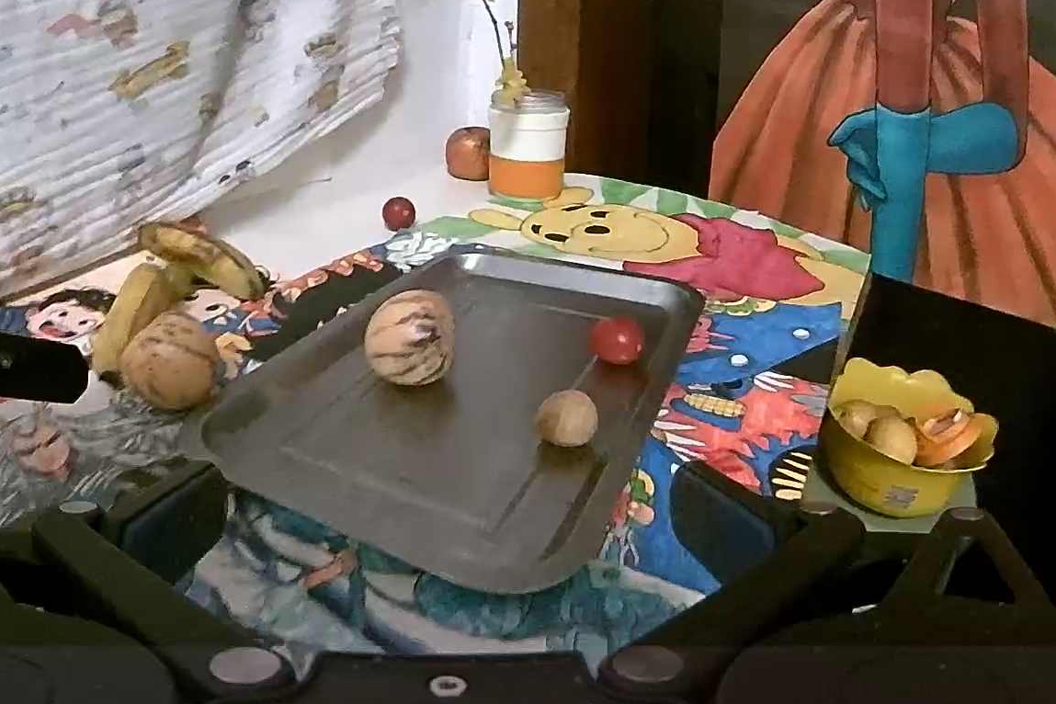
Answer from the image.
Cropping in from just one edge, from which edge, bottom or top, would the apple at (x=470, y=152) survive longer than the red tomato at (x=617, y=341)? bottom
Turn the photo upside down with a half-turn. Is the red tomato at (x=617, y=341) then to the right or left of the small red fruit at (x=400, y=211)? left
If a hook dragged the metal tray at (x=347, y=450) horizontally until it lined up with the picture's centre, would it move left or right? right
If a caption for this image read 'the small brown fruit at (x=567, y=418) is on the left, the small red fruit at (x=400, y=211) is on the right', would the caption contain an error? yes
